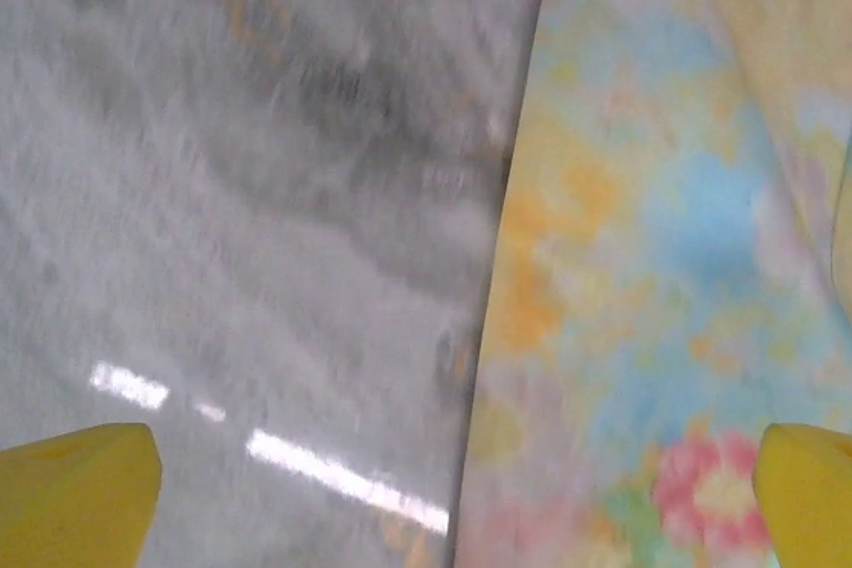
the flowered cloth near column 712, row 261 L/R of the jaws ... right
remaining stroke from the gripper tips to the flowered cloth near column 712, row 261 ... 0.10 meters
